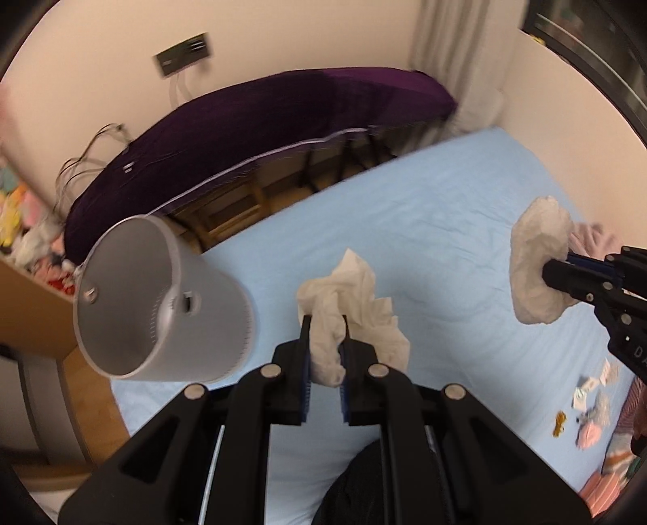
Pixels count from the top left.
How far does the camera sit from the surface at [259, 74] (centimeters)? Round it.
I'd estimate 62 cm.

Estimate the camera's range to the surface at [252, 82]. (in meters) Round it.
0.58 m.

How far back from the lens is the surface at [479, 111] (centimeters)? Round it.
Roughly 73 cm from the viewpoint.

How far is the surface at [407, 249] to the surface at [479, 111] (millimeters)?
Around 778 mm, point to point.

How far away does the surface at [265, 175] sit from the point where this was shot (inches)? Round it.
Close to 42 in.

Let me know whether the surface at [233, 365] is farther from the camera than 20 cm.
yep

